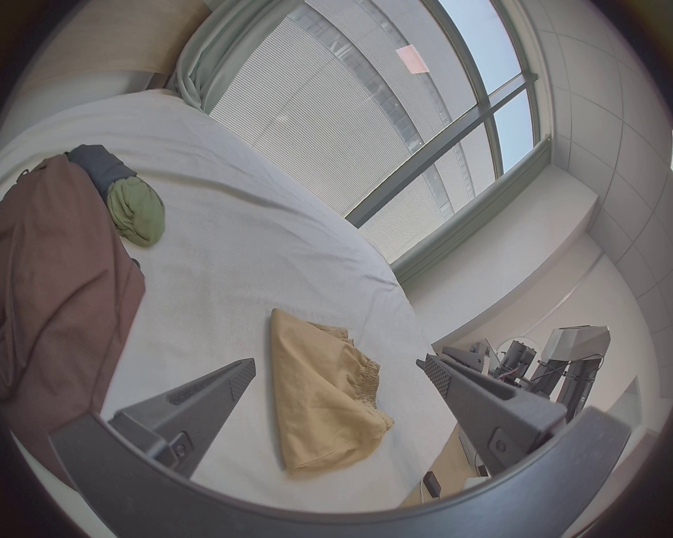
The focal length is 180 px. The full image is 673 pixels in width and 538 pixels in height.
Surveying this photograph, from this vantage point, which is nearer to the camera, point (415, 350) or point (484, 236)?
point (415, 350)

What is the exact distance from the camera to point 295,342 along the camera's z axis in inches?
11.15

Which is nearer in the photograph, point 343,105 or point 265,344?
point 265,344

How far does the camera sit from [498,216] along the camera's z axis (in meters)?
1.610

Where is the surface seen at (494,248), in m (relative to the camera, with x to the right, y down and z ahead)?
(1.706, -0.228, 1.571)

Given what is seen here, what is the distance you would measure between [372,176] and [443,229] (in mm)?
910

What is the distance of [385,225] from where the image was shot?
1587 mm

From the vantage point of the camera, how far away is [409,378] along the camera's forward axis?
0.545 meters

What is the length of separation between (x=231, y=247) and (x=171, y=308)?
0.181m

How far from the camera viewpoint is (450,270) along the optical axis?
6.008 ft

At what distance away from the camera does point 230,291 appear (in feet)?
0.936

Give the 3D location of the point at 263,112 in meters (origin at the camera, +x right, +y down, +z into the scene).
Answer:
(-0.429, -0.918, 0.809)

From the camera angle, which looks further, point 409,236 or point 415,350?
point 409,236

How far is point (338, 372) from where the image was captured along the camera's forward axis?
305mm

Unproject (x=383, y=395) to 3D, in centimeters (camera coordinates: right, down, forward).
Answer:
(11.9, 32.3, 39.8)

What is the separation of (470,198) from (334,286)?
1.959 metres

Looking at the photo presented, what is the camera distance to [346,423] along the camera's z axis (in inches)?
8.90

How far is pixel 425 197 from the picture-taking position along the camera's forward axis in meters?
1.465

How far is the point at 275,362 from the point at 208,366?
9.7 centimetres

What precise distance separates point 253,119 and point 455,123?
1.509 metres

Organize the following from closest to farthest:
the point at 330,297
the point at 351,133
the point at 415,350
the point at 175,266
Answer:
the point at 175,266
the point at 330,297
the point at 415,350
the point at 351,133

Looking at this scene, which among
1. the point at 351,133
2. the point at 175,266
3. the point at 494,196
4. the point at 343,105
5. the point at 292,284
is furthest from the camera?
the point at 494,196

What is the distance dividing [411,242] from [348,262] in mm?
1279
